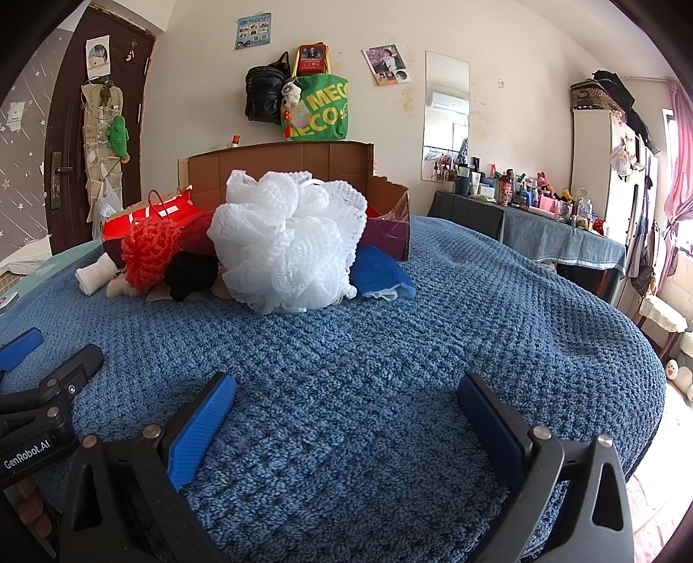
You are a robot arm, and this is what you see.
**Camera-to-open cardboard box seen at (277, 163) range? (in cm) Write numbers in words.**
Forty-two centimetres

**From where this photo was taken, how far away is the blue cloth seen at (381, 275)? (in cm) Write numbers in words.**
Nineteen centimetres

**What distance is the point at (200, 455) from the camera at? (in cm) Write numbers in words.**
Seven centimetres

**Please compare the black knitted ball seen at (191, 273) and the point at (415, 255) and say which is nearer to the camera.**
The black knitted ball seen at (191, 273)

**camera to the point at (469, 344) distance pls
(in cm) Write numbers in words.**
Thirteen centimetres

